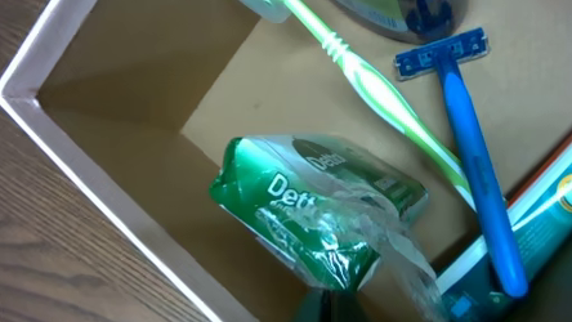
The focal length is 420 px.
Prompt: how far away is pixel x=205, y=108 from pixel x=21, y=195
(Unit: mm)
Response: 138 millimeters

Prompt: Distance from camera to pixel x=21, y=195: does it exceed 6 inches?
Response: yes

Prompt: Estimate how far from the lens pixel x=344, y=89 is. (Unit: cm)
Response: 21.2 centimeters

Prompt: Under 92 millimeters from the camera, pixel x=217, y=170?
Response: no

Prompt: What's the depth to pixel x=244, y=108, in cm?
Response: 23.0 centimeters

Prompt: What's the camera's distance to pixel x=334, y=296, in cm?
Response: 8.6 centimeters

